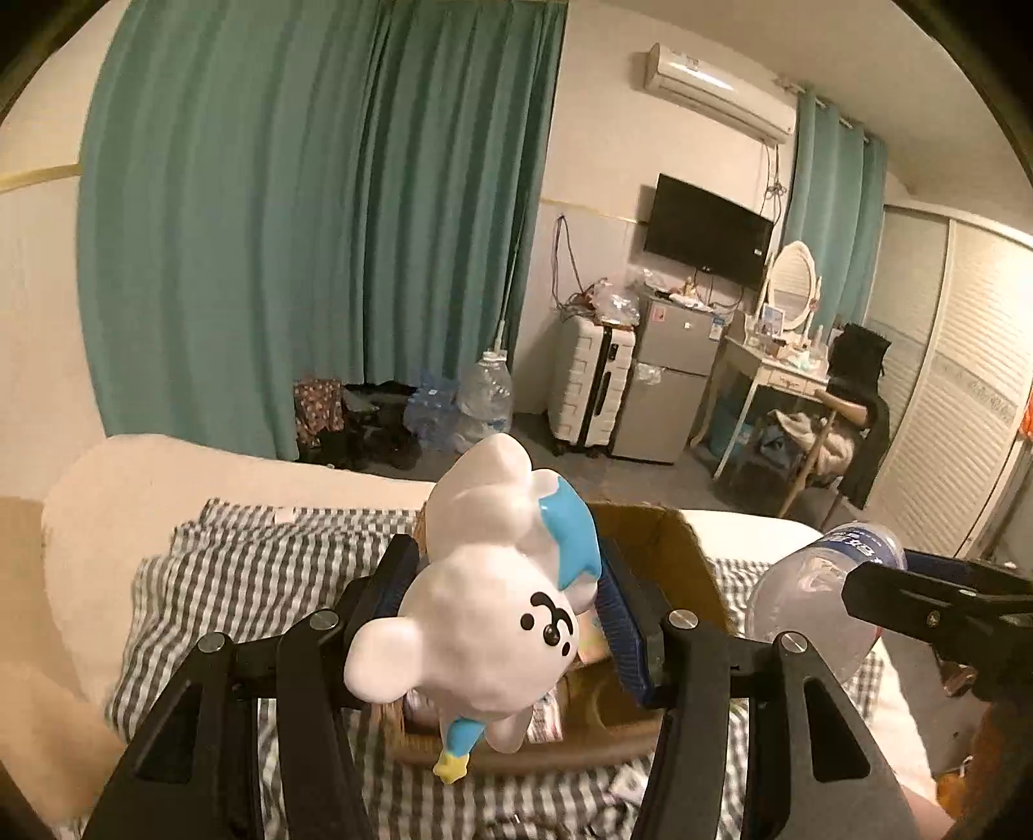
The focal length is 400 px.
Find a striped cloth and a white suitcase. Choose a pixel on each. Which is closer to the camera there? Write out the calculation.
Striped cloth: pixel (242, 572), depth ~ 37.5 cm
White suitcase: pixel (593, 357), depth ~ 164.8 cm
Compare the depths: 37.5 < 164.8
Closer: striped cloth
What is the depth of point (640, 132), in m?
1.458
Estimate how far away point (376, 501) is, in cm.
53.7
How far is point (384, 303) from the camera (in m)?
1.983
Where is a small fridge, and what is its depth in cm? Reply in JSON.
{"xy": [676, 351], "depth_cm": 163.8}
